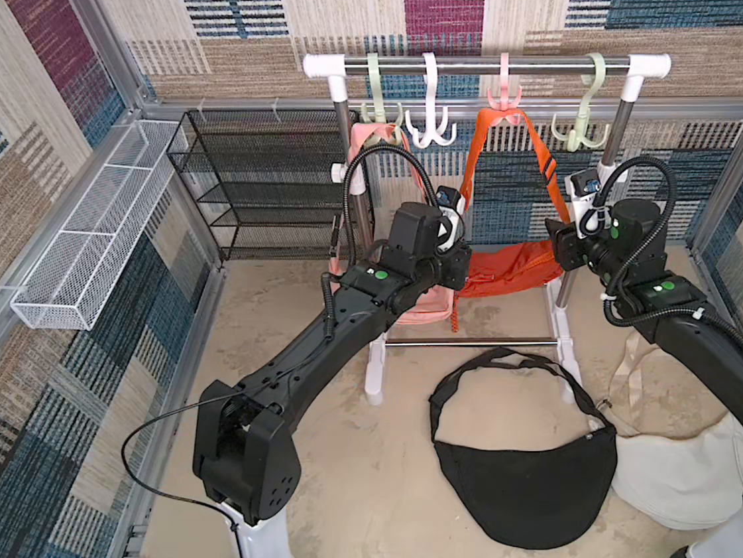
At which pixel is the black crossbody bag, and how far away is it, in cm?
(535, 497), 82.9 cm
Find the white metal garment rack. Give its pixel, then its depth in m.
(377, 345), 1.009 m
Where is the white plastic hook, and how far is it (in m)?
(422, 140), 0.729 m
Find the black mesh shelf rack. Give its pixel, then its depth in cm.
(276, 171), 109.3 cm
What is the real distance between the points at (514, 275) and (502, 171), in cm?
27.3
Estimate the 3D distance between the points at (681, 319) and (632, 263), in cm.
9.0
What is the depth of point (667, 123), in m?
1.02
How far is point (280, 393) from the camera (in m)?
0.49
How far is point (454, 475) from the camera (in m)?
0.86
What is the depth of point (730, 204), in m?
1.13
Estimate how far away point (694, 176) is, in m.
1.12
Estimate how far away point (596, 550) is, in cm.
80.7
